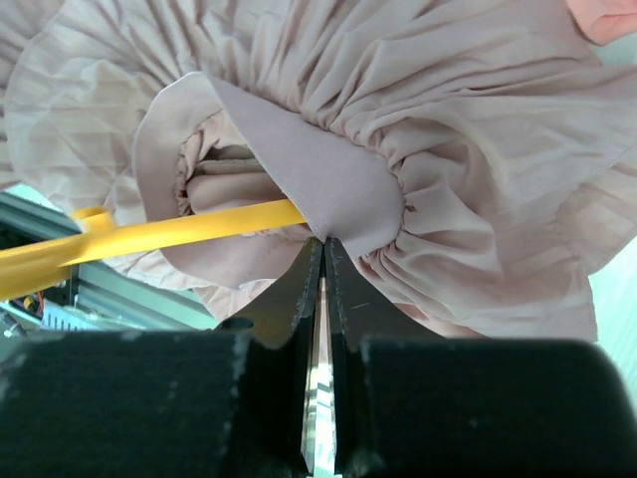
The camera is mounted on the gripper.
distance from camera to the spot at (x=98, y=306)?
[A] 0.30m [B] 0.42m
[B]
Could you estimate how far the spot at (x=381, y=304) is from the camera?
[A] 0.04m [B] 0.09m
[B]
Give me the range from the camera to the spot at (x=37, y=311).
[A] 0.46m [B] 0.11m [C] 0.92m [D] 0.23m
[A]
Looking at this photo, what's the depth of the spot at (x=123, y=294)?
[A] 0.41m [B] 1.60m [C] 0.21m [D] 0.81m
[A]
